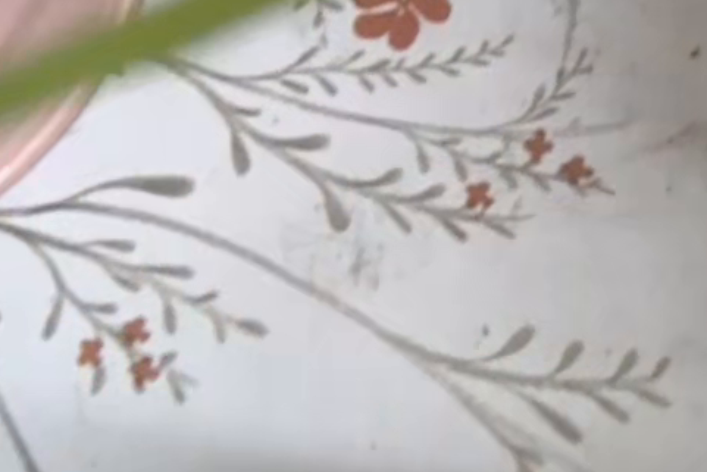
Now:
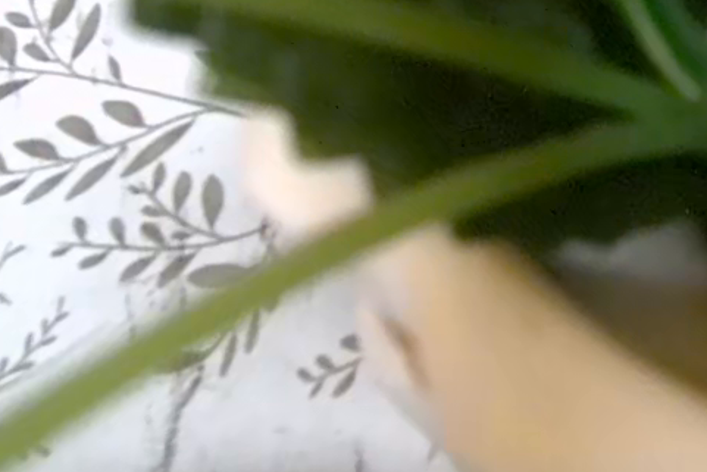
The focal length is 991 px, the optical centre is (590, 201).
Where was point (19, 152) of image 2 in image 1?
out of view
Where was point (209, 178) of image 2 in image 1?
out of view
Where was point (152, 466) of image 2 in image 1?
out of view
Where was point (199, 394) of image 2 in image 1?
out of view
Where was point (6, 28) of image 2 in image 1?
out of view
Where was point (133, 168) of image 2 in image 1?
out of view
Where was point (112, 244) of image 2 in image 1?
out of view
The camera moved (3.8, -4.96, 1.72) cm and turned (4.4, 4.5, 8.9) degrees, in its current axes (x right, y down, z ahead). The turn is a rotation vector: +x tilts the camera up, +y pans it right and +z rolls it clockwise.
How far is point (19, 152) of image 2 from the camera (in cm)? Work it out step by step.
Match in image 1: out of view, so can't triangulate
Depth ≈ 15.3 cm
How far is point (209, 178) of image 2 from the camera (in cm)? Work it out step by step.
Match in image 1: out of view, so can't triangulate
Depth ≈ 14.5 cm
